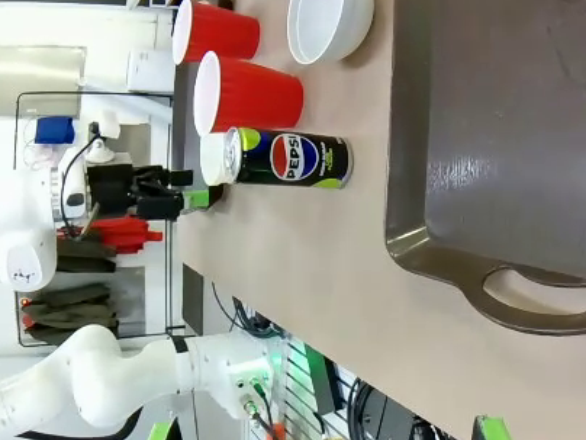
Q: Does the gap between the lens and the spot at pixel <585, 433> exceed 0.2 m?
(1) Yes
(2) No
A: (1)
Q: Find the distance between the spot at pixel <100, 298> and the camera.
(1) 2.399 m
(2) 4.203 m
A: (2)
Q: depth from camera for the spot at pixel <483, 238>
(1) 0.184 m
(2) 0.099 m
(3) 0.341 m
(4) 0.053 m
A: (3)
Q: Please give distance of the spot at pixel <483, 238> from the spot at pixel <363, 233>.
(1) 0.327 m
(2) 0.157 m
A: (2)
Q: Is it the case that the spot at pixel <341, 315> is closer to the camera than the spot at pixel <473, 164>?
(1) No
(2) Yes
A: (1)
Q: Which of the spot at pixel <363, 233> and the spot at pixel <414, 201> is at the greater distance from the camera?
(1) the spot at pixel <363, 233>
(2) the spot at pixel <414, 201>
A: (1)
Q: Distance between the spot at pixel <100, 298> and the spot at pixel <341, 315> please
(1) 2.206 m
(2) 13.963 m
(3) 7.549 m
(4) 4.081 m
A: (4)
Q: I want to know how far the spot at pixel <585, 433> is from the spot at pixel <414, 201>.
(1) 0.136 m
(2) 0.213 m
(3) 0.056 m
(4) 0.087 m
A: (2)
